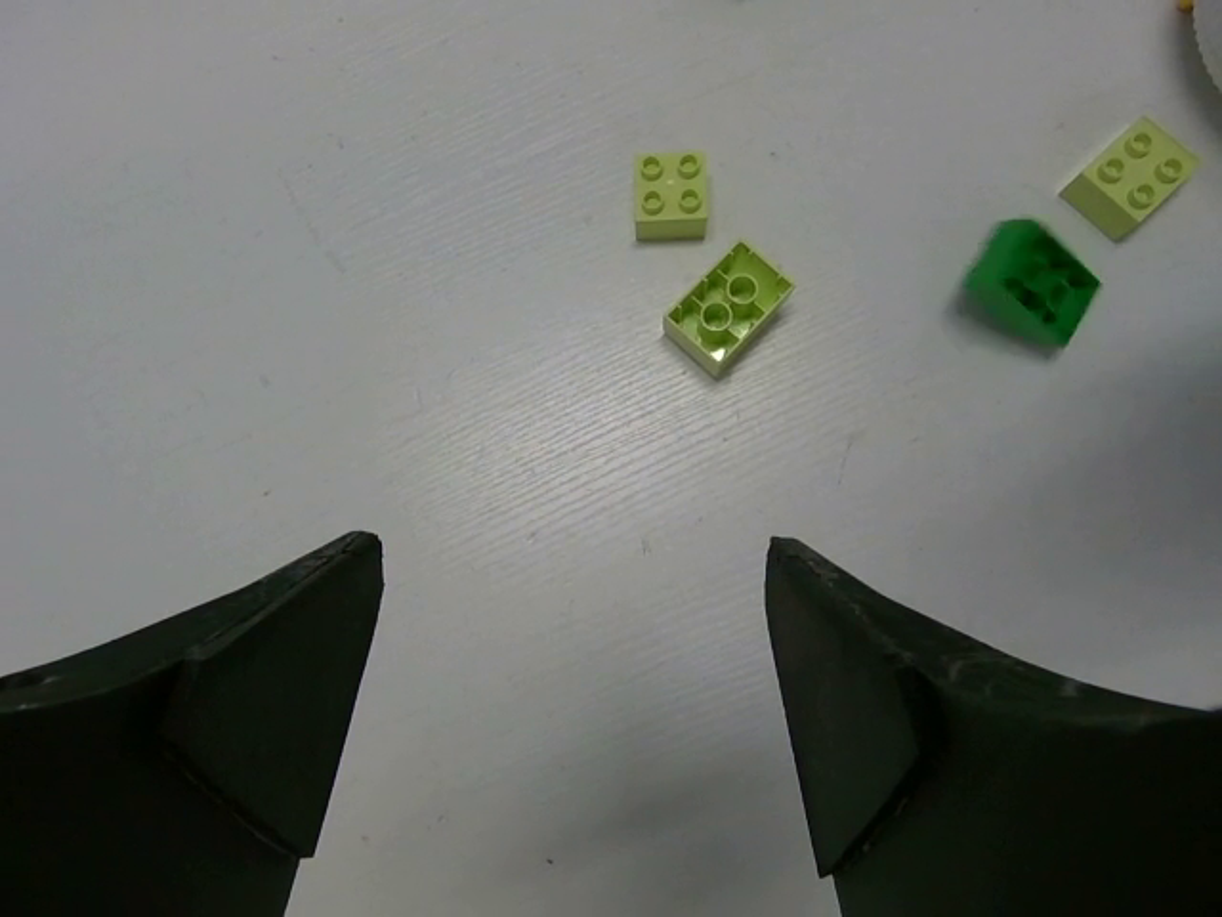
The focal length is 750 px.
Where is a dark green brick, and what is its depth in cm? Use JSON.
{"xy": [1032, 283], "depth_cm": 28.7}
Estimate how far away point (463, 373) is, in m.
0.340
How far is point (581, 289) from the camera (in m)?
0.341
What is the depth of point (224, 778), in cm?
8.9
